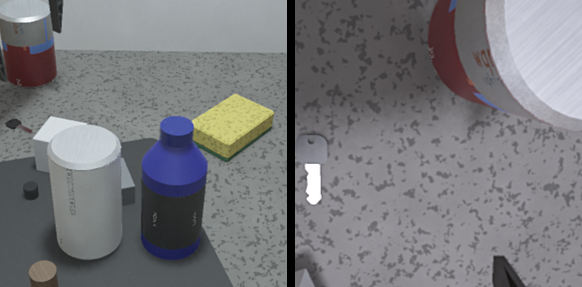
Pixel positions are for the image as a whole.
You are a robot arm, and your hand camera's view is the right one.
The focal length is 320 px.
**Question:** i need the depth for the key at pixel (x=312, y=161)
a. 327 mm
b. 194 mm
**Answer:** b

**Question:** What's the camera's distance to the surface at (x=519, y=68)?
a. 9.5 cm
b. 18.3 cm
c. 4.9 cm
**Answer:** a

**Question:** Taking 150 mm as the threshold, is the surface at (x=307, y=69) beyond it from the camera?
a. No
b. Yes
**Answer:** b

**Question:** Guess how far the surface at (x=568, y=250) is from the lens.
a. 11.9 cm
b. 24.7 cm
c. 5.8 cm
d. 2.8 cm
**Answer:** b

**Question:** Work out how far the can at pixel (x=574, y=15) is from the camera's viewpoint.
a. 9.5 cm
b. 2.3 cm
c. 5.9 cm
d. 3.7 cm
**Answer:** a

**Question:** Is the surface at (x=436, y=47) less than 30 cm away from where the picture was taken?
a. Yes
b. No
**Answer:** a

